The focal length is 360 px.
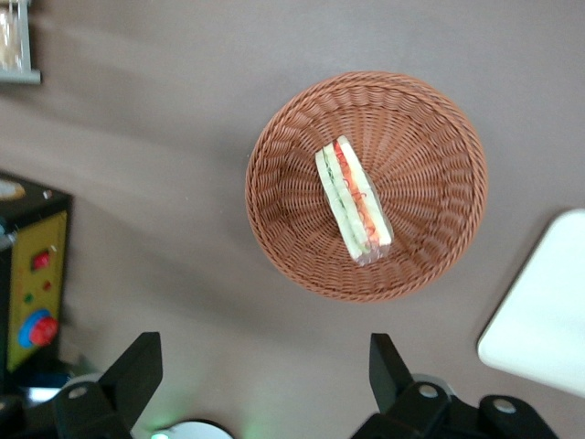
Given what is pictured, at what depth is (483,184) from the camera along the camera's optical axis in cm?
41.4

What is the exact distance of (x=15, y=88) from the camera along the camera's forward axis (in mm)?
488

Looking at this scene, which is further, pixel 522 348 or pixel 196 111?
pixel 522 348

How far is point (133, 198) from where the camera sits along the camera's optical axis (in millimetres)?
528

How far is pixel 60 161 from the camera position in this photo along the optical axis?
519mm

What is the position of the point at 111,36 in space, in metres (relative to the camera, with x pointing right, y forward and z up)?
(-0.238, 0.455, 0.243)

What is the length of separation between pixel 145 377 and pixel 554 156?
526 millimetres

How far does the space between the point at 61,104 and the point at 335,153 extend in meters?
0.387

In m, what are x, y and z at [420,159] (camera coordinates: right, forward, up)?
(0.161, 0.455, 0.083)

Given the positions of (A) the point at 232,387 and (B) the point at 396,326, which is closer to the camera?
(B) the point at 396,326

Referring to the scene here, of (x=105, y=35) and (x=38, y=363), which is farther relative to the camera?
(x=38, y=363)

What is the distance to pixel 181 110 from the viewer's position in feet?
1.569

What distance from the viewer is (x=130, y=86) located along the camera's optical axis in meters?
0.474

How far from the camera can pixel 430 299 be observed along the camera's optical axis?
0.538 meters

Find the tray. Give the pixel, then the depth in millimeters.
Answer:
(541, 315), 526 millimeters

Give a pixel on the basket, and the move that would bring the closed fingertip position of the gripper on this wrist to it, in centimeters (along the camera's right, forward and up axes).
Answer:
(274, 240), offset (-1.5, 31.9, 3.1)

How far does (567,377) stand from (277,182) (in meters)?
0.546

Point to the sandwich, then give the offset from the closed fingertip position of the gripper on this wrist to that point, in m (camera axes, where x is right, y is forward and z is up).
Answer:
(354, 200), offset (0.079, 0.236, 0.079)

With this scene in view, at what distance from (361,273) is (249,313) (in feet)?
0.646

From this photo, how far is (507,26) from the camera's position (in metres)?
0.411
